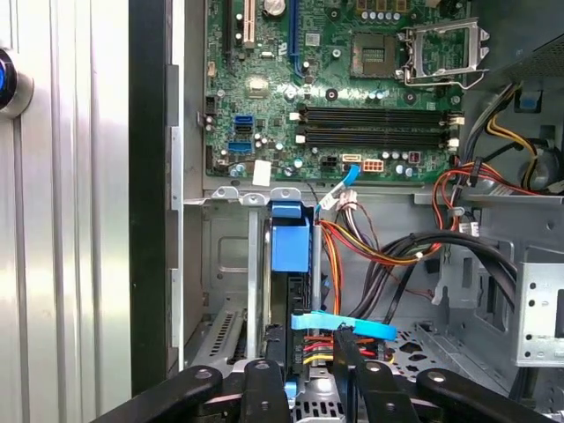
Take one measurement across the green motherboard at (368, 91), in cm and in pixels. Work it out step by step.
Physical size ~ 24.5 cm
Opposite edges: (205, 91), (462, 91)
Apparent size = 462 - 205 = 257 px
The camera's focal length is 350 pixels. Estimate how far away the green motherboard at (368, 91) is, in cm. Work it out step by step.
Distance = focal length * physical size / apparent size = 350 * 24.5 / 257 = 33.4 cm
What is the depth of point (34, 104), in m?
0.347
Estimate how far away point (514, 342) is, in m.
0.202
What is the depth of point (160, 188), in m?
0.182
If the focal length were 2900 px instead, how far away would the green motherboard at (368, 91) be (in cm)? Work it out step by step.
Distance = focal length * physical size / apparent size = 2900 * 24.5 / 257 = 276.5 cm
